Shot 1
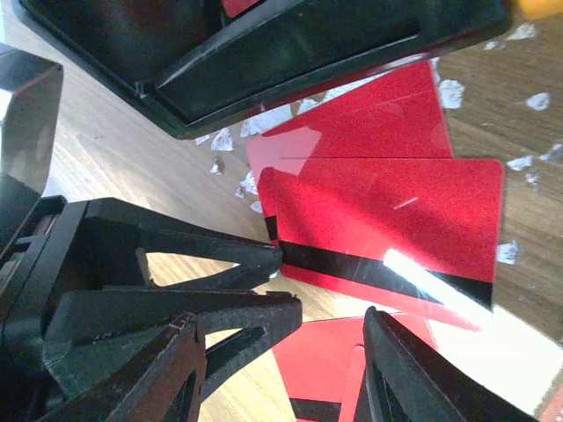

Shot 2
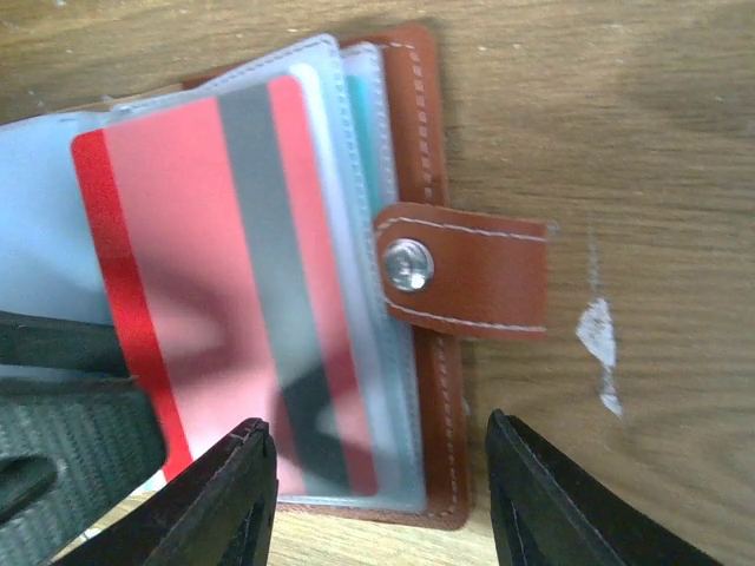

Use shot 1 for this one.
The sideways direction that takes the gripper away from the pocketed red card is left.
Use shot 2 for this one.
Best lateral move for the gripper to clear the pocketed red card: right.
